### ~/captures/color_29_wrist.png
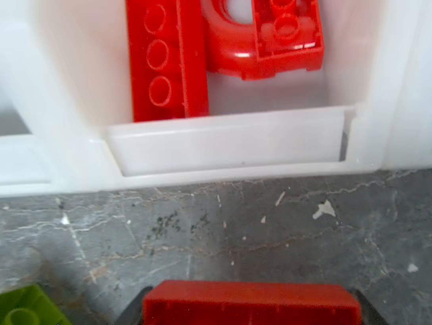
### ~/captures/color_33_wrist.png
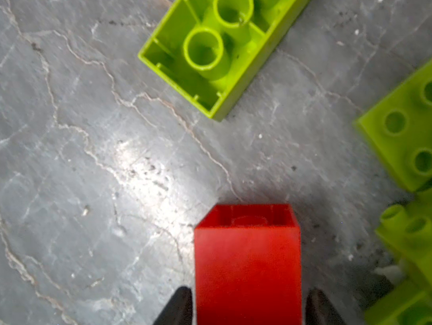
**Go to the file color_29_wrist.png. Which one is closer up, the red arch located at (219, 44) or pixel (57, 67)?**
pixel (57, 67)

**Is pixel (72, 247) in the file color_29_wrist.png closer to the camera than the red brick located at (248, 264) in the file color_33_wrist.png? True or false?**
false

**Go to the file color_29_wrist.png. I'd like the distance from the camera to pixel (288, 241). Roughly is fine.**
around 13 centimeters

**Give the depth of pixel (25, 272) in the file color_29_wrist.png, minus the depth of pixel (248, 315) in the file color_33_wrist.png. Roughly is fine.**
8 centimeters

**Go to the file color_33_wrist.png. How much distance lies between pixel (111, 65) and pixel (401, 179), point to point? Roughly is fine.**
around 12 centimeters

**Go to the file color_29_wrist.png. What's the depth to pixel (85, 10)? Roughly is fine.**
around 11 centimeters

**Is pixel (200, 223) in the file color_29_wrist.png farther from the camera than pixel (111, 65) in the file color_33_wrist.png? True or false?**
true

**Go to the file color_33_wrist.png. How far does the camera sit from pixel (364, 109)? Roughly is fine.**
around 10 centimeters

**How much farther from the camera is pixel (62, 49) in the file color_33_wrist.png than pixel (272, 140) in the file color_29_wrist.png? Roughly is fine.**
2 centimeters

